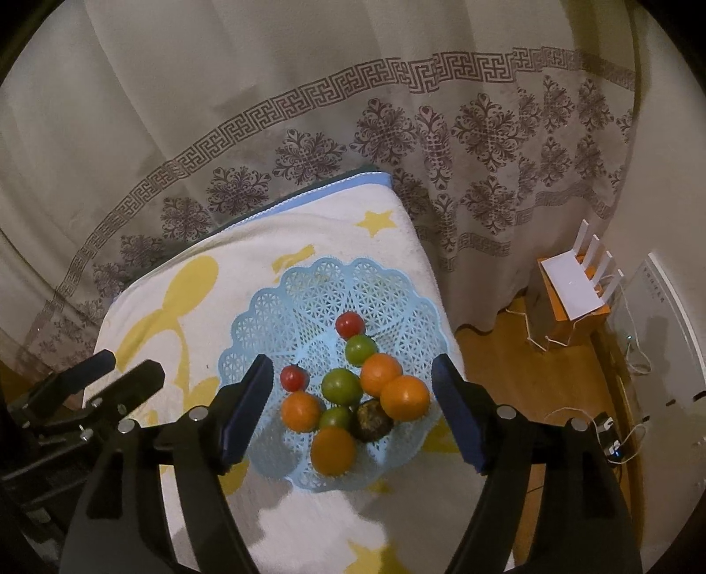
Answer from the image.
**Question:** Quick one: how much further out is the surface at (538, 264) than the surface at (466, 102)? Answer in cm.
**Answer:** 39.4 cm

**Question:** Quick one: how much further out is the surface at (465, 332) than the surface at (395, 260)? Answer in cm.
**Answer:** 61.6 cm

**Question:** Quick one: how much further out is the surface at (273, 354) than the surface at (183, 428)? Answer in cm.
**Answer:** 21.2 cm

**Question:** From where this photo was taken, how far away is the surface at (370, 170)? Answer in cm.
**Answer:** 47.9 cm

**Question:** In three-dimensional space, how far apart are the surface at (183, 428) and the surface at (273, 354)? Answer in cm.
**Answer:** 21.5 cm

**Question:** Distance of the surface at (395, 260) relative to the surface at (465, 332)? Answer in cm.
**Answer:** 74.5 cm

